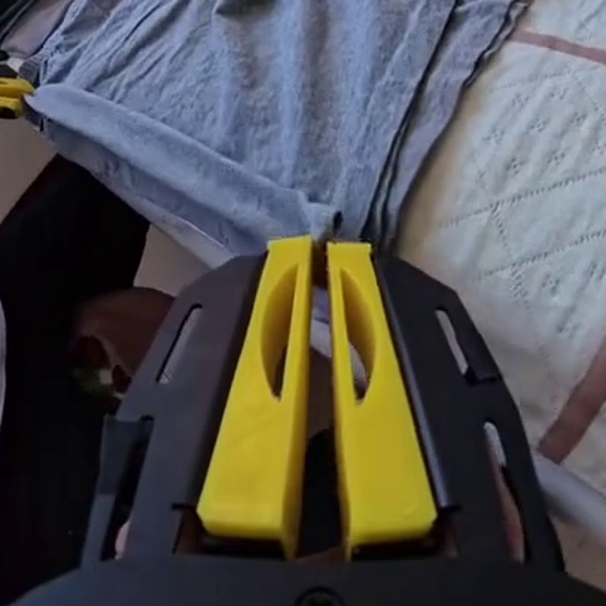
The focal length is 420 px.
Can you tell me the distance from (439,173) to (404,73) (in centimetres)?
6.2

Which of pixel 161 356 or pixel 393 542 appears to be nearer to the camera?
pixel 393 542

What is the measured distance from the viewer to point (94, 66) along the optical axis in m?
0.344

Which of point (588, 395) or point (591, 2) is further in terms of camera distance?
point (591, 2)

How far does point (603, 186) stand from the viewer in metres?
0.139

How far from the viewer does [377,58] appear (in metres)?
0.198

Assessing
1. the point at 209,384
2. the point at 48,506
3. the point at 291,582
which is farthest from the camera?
the point at 48,506

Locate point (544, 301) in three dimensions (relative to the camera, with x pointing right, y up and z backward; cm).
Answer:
(9.2, 0.1, -14.3)

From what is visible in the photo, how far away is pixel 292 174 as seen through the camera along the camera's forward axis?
0.664 ft

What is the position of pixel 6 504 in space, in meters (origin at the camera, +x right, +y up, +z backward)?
(-0.243, -0.161, -0.270)

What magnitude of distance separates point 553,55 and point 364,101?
10.5 centimetres

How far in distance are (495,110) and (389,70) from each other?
0.059 m

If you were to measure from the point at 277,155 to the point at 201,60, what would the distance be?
5.50 inches

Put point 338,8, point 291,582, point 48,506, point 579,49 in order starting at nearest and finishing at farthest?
point 291,582
point 579,49
point 338,8
point 48,506

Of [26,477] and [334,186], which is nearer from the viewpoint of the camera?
[334,186]

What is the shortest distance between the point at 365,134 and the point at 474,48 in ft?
0.259

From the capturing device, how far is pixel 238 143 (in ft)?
0.755

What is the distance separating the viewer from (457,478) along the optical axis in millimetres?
63

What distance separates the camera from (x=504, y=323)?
5.96 inches

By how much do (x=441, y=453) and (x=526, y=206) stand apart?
0.417 feet

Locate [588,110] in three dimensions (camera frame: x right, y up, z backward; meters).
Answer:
(0.130, 0.089, -0.152)

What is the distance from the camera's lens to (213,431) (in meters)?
0.073

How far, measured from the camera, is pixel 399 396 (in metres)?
0.077
